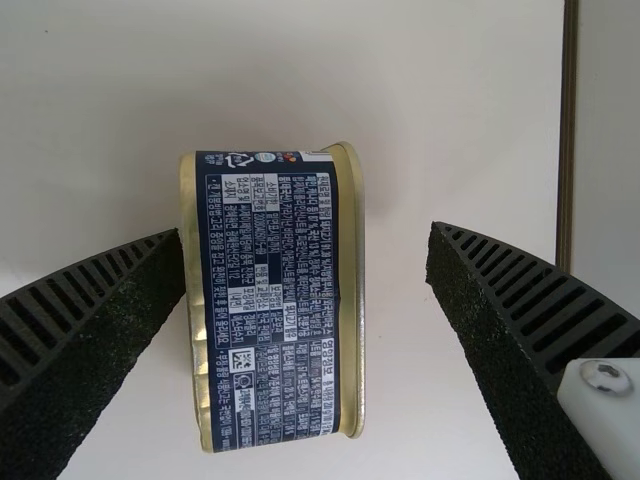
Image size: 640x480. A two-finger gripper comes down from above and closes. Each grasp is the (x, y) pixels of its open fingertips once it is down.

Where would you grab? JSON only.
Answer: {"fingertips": [[134, 294], [367, 262]]}

